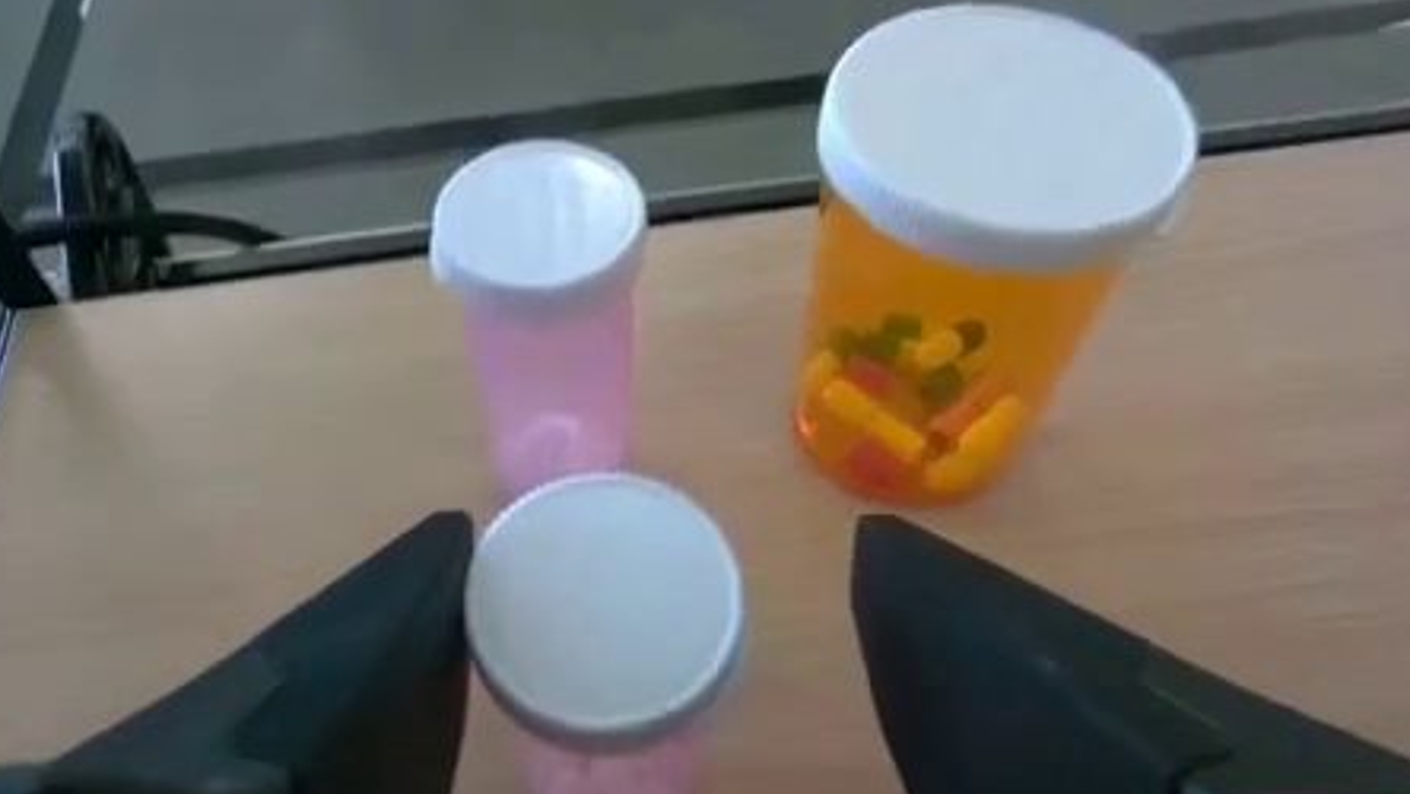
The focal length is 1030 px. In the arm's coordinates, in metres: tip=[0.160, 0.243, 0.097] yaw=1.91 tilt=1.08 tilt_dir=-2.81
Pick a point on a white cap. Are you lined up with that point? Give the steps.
White cap: at (598, 655)
Where the gripper would land if it went straight down: (669, 558)
Error right in the picture ≈ -0.008 m
Error up in the picture ≈ -0.015 m
Picture right, in the arm's axes = (cos(yaw), sin(yaw)) = (cos(1.91), sin(1.91)) = (-0.333, 0.943)
Picture up, in the arm's axes = (-sin(yaw), cos(yaw)) = (-0.943, -0.333)
Move = error right * picture right + error up * picture up = -0.008 * (-0.333, 0.943) + (-0.015) * (-0.943, -0.333) = (0.017, -0.003) m
Goal = tip + move = (0.160, 0.243) + (0.017, -0.003) = (0.177, 0.240) m
Distance to move = sqrt(0.017^2 + (-0.003)^2) = 0.017 m
Lined up (within 0.02 m)? 0.017 < 0.02, so yes
